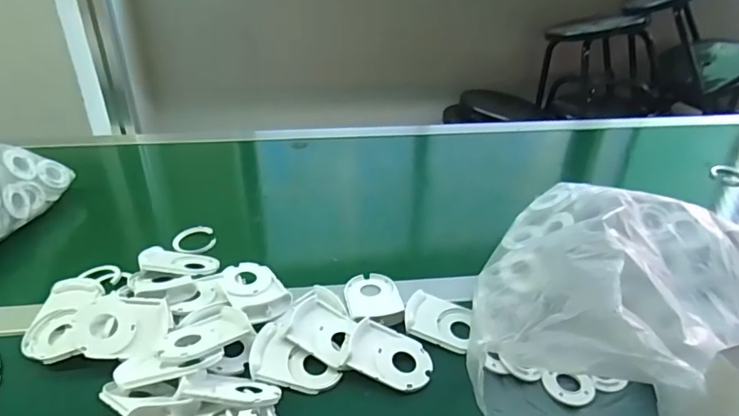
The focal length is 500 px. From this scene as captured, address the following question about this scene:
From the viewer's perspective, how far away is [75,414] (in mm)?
460

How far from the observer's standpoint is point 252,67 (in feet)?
6.513

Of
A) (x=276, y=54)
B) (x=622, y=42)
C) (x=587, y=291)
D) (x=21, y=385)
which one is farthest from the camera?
(x=276, y=54)

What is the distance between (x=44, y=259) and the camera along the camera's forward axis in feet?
2.287

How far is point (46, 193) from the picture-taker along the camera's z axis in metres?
0.686

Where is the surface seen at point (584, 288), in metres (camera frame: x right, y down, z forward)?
(0.174, 0.065, 0.403)

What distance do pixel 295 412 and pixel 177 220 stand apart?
6.596 feet

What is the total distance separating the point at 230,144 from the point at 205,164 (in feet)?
0.506

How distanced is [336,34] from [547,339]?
1.879 metres

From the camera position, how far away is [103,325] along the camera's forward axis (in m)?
0.465

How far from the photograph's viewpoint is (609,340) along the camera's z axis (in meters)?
0.382

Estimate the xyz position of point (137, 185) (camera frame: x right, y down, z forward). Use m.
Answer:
(-0.464, -0.045, 0.995)

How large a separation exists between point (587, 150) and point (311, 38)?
1320 mm

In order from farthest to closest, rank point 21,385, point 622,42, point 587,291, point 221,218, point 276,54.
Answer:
point 221,218 > point 276,54 > point 622,42 > point 21,385 > point 587,291

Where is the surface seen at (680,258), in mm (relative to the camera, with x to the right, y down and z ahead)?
(301, 49, 482)

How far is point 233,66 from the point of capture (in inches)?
76.26

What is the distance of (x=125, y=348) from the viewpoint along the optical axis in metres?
0.463

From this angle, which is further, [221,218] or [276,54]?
[221,218]

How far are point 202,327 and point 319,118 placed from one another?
1.800 meters

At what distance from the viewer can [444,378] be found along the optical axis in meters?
0.457

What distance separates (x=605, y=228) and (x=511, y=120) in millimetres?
1441

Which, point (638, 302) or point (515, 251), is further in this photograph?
point (515, 251)

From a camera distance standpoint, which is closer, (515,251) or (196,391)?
(196,391)
